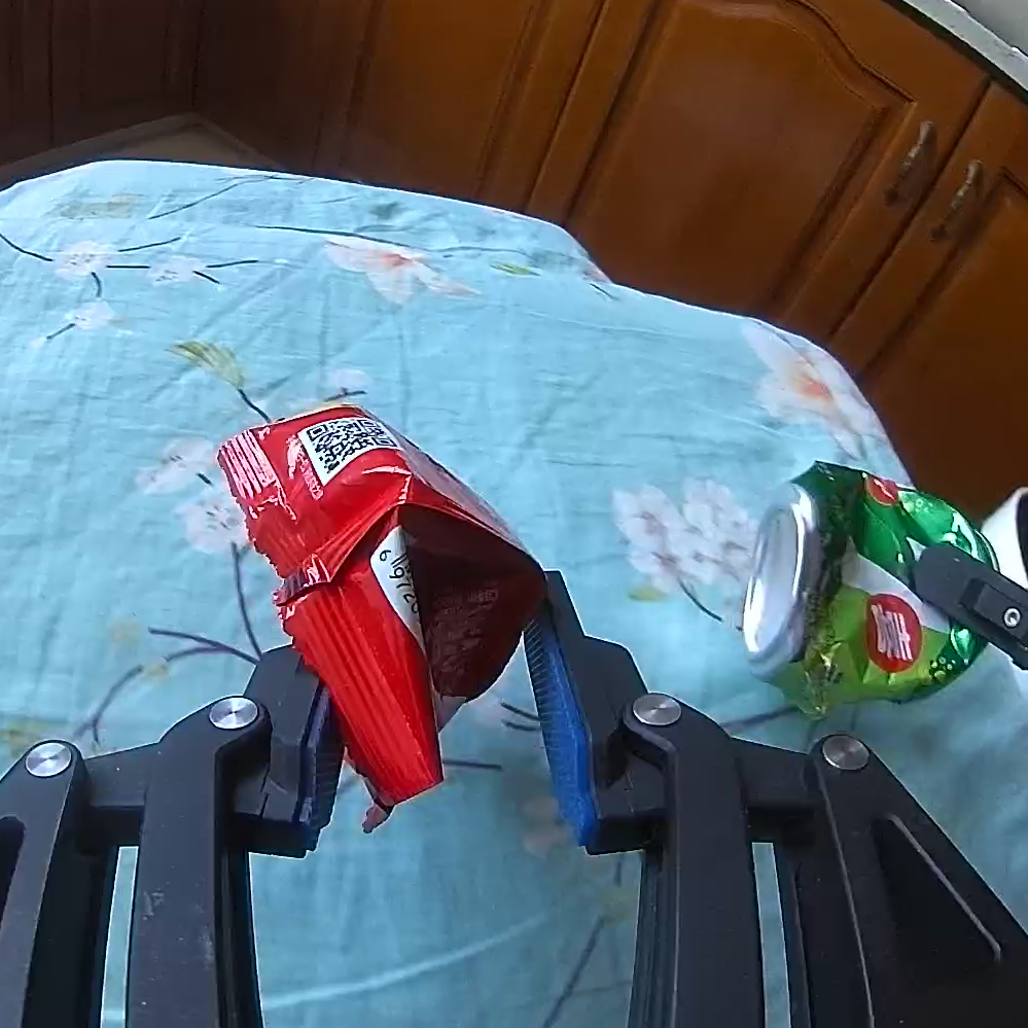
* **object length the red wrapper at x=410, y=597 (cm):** 5.5
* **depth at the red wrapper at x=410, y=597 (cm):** 8.5
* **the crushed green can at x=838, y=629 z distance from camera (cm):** 13.9
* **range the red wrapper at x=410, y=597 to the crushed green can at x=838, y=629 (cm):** 12.4
